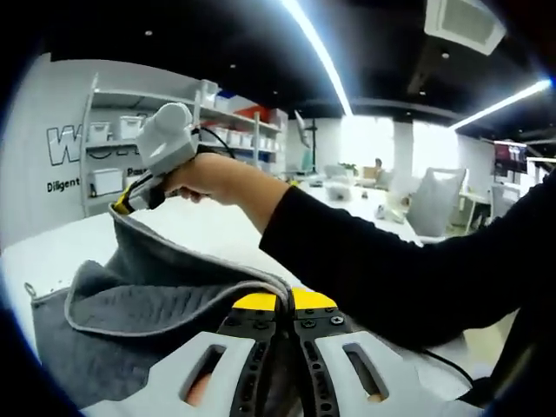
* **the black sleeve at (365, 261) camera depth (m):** 0.16
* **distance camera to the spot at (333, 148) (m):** 5.33
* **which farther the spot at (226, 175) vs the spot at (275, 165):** spot at (275, 165)
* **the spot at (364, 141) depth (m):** 4.84
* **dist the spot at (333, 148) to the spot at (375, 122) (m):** 1.63
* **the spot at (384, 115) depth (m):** 4.34
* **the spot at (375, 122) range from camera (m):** 4.54
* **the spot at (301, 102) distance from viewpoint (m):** 4.39
